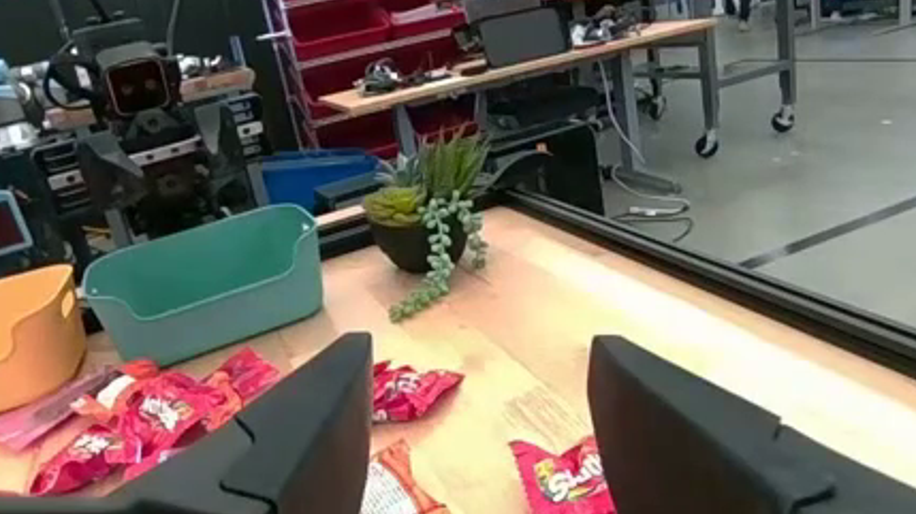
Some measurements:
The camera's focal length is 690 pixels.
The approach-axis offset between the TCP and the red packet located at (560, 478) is eighteen centimetres.
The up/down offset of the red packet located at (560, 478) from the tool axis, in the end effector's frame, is seventeen centimetres down.
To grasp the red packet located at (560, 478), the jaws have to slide right.
